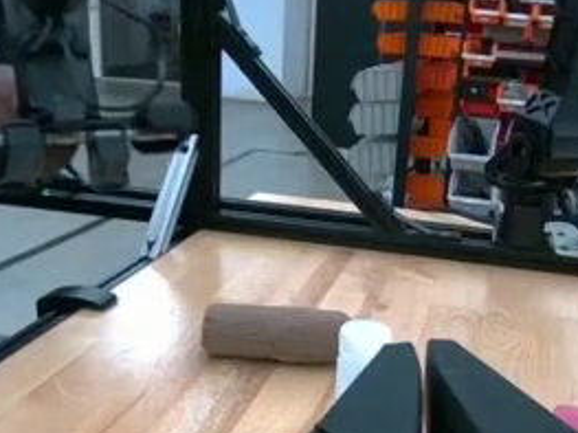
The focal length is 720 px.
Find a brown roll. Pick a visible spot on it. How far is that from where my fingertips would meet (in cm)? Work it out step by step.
Where the fingertips would meet: pixel (416, 368), depth ≈ 10.9 cm
Brown roll: pixel (249, 330), depth ≈ 51.2 cm
Ahead = object depth − fingertip depth = 51.2 − 10.9 = 40.3 cm
Right of the fingertips ≈ -8.1 cm
Down from the fingertips ≈ 4.2 cm
Distance = √(ahead² + right² + down²) = √(40.3² + (-8.1)² + 4.2²) = 41.3 cm
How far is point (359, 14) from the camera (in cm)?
436.6
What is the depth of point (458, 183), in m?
2.619
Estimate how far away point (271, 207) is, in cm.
85.3
